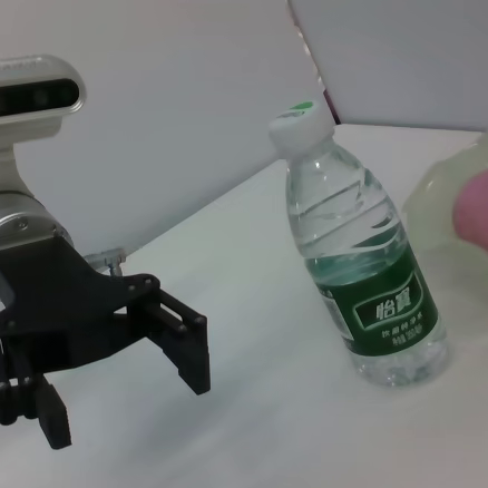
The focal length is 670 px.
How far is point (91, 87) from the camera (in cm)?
82.2
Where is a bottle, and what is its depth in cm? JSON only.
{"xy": [362, 267], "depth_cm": 37.6}
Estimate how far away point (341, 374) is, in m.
0.452
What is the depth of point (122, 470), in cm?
48.0
